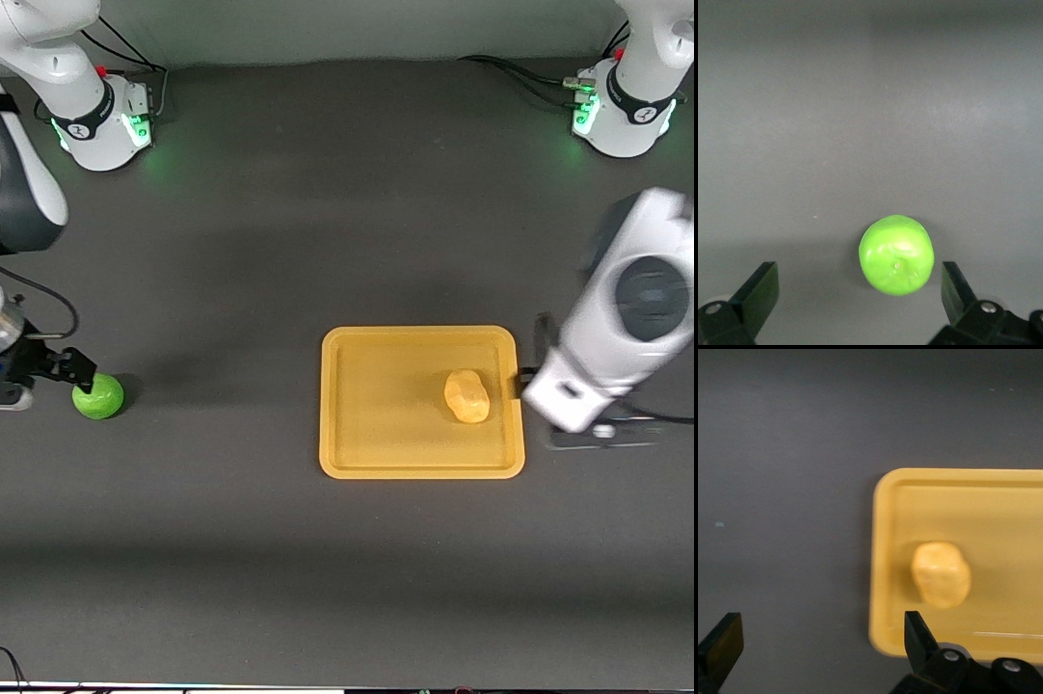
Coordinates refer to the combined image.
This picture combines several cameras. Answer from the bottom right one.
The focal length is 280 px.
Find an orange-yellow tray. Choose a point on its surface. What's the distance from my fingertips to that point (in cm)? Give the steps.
Where the fingertips would meet: at (824, 629), depth: about 16.4 cm
Orange-yellow tray: at (1011, 514), depth: about 36.8 cm
Forward = object depth - fingertip depth = 36.8 - 16.4 = 20.4 cm
Right of the fingertips: about 23.7 cm
Down from the fingertips: about -7.5 cm
Distance = sqrt(forward^2 + right^2 + down^2) = sqrt(20.4^2 + 23.7^2 + (-7.5)^2) = 32.2 cm
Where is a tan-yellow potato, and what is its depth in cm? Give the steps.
Location: (940, 576)
Edge pixels: (927, 542), (956, 606)
Apparent size = sqrt((956 - 927)^2 + (606 - 542)^2) = 70 px
True size: about 9.2 cm
Depth = focal length * true size / apparent size = 280 * 9.2 / 70 = 36.8 cm
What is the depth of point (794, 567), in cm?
41.0
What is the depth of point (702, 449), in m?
0.39
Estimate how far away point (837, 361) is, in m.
0.35
